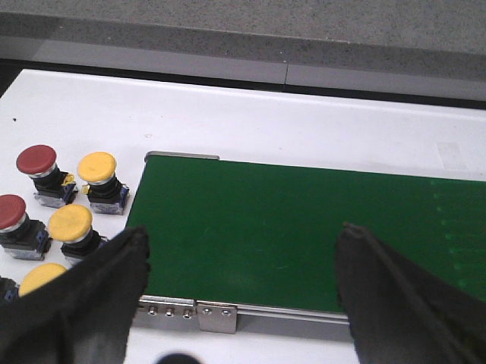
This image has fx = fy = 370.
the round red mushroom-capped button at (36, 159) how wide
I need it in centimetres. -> 3.8 centimetres
